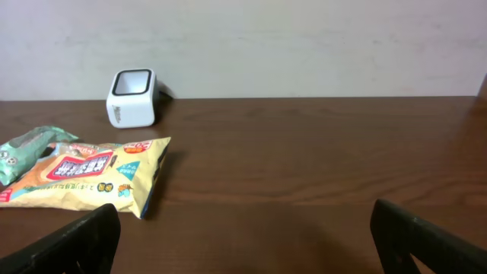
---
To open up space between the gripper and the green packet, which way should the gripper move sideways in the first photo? right
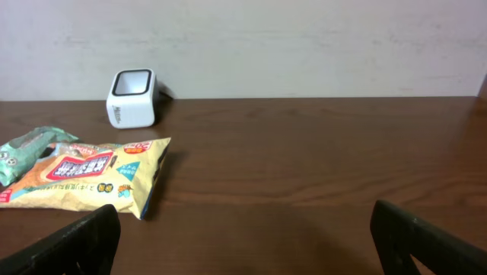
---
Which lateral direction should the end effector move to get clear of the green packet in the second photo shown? right
